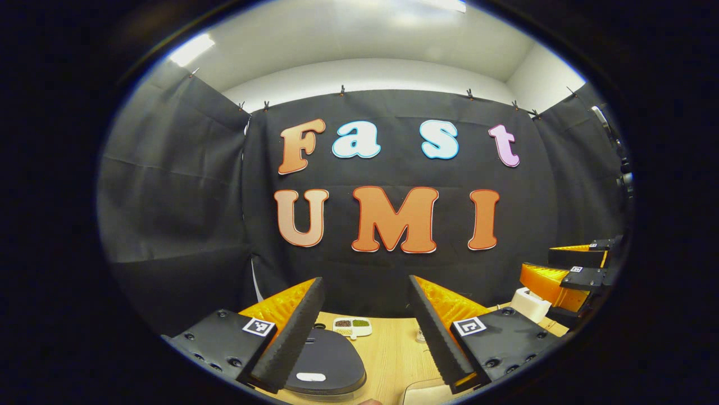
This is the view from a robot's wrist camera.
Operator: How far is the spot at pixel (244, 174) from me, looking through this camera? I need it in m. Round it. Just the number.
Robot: 0.93
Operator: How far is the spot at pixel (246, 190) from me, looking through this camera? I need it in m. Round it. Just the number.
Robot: 0.92
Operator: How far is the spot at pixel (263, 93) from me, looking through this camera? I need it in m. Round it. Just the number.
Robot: 0.99
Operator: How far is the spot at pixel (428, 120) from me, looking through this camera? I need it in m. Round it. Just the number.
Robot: 0.74
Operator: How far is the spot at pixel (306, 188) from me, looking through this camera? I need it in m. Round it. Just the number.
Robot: 0.87
